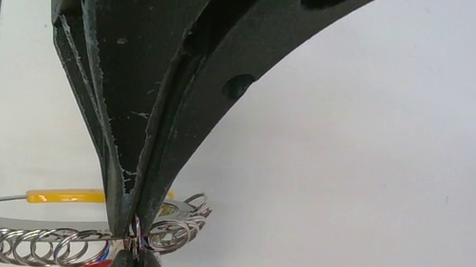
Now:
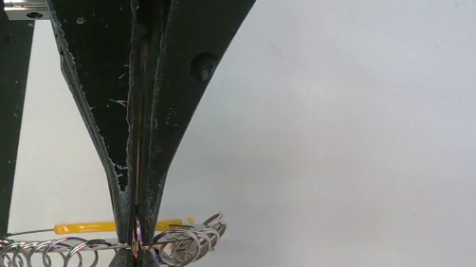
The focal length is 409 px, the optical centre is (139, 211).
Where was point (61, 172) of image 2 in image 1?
[38, 137]
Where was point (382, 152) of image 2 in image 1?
[363, 123]
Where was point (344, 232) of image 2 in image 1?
[319, 203]
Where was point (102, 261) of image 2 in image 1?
moved
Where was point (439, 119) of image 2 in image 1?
[418, 90]
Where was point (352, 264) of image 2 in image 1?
[323, 234]
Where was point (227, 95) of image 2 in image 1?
hidden
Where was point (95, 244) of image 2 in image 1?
moved
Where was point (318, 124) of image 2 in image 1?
[305, 91]
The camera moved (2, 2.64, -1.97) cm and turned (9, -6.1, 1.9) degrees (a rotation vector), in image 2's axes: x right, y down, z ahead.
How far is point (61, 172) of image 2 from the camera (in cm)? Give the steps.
Match in image 1: (38, 137)
Lens distortion: small
Without the rotation = (38, 137) rotated by (-9, 6.1, -1.9) degrees = (83, 205)
Shift in y = 205 − 172 = 33 px
Pixels from centre = 205 − 211 = -6 px
Depth = (focal length × move down − pixels from centre × move ahead) / shift = (409 × 2.64 − (-6) × (-1.97)) / 33 = (1079.76 − 11.82) / 33 = 1067.94 / 33 = 32.4 cm
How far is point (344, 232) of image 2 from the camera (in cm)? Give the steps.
Match in image 1: (319, 203)
Lens distortion: small
Without the rotation = (319, 203) rotated by (-9, 6.1, -1.9) degrees = (376, 262)
Shift in x = 376 − 344 = 32 px
Pixels from centre = 376 − 139 = 237 px
Depth = (focal length × move right − pixels from centre × move ahead) / shift = (409 × 2 − 237 × (-1.97)) / 32 = (818 − (-466.89)) / 32 = 1284.89 / 32 = 40.2 cm
